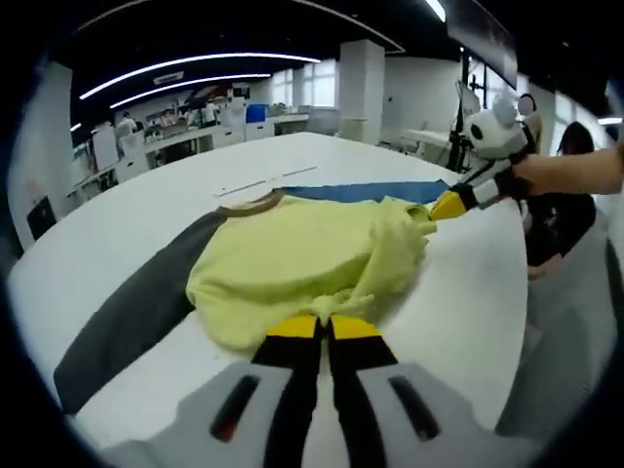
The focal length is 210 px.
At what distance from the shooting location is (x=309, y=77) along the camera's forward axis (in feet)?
16.518

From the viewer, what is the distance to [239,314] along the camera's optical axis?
0.179 metres

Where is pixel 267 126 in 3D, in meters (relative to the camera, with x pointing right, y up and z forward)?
(-0.676, 1.278, 2.287)

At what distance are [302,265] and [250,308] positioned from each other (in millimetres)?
80

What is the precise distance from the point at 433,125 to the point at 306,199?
5.146 m

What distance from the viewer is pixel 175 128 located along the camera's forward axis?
2.535 m

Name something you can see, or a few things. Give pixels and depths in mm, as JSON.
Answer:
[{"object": "yellow-green garment", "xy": [293, 263], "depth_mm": 241}]

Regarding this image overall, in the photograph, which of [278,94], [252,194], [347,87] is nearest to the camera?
[252,194]

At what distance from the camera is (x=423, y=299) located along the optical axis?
0.204 meters

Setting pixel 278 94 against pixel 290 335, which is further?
pixel 278 94

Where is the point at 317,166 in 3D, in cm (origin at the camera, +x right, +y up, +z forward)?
(-1.3, 18.0, 57.7)

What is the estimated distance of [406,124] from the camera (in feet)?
14.619

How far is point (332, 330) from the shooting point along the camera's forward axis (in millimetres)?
96

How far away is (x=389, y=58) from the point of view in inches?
151.93

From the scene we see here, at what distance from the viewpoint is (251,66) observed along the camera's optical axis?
4821 mm

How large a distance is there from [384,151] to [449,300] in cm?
73.3

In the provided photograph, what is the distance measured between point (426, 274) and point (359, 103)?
185.02 inches

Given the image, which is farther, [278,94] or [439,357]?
[278,94]
